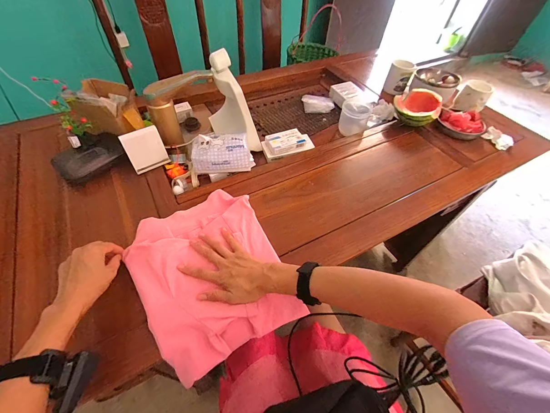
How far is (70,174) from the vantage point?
2.000 feet

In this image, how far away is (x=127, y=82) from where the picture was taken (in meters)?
1.177

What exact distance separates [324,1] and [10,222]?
1795 millimetres

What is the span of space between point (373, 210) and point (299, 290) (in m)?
0.321

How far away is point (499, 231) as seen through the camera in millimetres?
1581

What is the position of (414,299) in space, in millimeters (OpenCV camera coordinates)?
(176, 117, 331)

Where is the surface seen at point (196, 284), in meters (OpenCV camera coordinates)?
(-0.142, 0.142, 0.475)

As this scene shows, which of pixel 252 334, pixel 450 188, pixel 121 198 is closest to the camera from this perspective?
pixel 252 334

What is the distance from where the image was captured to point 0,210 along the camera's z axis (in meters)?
0.561

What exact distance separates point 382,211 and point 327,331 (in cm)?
32.2

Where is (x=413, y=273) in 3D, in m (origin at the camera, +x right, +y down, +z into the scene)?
(0.727, 0.351, 1.375)

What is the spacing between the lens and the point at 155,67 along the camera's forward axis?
123.0cm

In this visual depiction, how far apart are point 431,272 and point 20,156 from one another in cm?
170.8

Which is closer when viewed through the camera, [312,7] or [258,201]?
[258,201]

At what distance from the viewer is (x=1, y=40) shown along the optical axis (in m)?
0.953

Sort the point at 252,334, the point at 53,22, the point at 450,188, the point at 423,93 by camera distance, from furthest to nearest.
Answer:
1. the point at 53,22
2. the point at 423,93
3. the point at 450,188
4. the point at 252,334

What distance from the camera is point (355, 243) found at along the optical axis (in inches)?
22.29

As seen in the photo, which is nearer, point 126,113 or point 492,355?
point 492,355

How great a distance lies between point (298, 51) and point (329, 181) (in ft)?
3.880

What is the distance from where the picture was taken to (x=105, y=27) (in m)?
1.038

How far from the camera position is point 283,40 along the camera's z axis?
160.6 cm

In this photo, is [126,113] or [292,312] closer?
[292,312]

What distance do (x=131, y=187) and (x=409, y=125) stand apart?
0.816 metres
